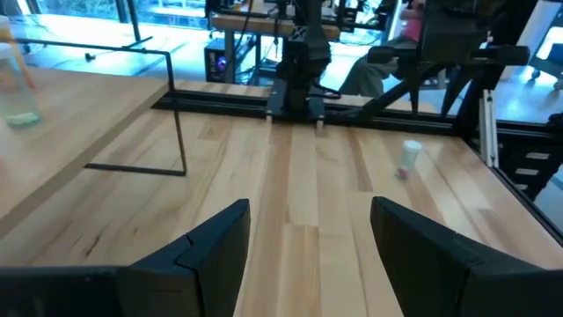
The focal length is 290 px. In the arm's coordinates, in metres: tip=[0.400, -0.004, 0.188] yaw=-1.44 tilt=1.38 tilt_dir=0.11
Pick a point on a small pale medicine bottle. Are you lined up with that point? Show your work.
Small pale medicine bottle: pixel (18, 106)
Going straight down, the gripper lands: below the picture
Error right in the picture: about -0.228 m
Error up in the picture: about 0.138 m
Picture right, in the arm's axes = (cos(yaw), sin(yaw)) = (cos(-1.44), sin(-1.44)) = (0.130, -0.991)
Picture up, in the arm's axes = (-sin(yaw), cos(yaw)) = (0.991, 0.130)
Move = error right * picture right + error up * picture up = -0.228 * (0.130, -0.991) + 0.138 * (0.991, 0.130) = (0.107, 0.244) m
New position = tip + move = (0.400, -0.004) + (0.107, 0.244) = (0.507, 0.240) m
Length of the move = sqrt(0.107^2 + 0.244^2) = 0.266 m
Lined up (within 0.02 m)? 0.266 >= 0.02, so no
